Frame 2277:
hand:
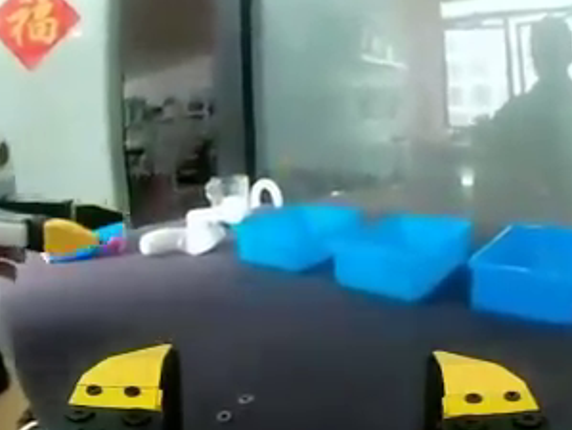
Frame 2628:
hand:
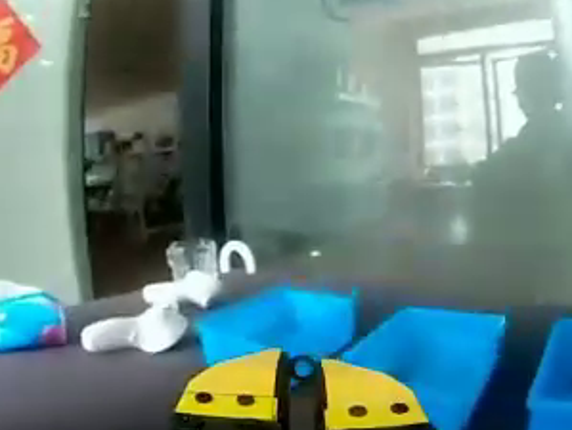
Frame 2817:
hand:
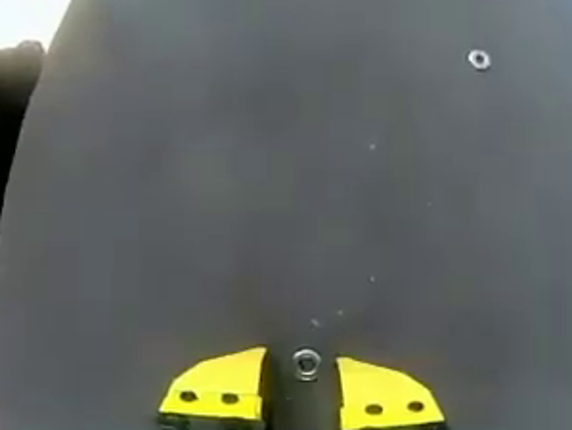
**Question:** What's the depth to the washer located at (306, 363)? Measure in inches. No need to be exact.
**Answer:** 5 inches

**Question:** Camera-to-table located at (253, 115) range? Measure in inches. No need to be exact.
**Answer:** 6 inches

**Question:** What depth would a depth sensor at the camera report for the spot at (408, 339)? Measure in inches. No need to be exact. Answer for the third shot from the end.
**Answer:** 13 inches

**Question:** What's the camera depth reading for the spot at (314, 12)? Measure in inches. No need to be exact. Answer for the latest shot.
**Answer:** 6 inches

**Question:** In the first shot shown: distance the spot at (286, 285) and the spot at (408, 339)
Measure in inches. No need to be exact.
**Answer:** 7 inches

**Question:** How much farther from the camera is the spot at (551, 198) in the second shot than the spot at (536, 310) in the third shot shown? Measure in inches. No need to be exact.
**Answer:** 15 inches

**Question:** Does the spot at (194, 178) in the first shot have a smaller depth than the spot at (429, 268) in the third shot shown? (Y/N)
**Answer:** N

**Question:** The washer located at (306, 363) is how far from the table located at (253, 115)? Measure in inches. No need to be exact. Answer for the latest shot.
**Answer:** 3 inches

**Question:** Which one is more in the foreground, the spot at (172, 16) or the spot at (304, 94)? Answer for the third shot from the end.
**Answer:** The spot at (304, 94)

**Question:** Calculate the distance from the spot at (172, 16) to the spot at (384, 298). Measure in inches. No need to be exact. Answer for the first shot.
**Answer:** 53 inches

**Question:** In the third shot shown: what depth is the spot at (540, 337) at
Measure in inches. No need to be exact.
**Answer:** 5 inches

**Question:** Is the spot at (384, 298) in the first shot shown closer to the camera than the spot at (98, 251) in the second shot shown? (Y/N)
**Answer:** Y

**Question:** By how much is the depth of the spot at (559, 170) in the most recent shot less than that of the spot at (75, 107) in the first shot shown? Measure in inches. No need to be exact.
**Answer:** 56 inches

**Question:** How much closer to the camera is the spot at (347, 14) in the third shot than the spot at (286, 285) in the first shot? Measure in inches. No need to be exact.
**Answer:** 13 inches

